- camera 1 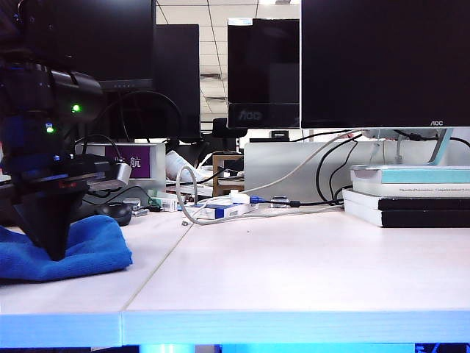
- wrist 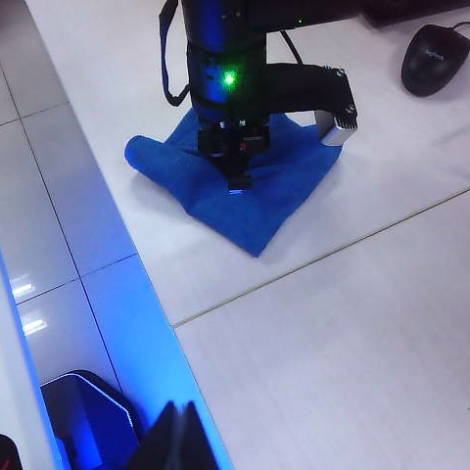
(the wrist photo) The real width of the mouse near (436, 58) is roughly 6.4 cm.
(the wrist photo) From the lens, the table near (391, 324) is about 38.3 cm away.
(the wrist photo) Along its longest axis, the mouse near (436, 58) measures 9.3 cm.
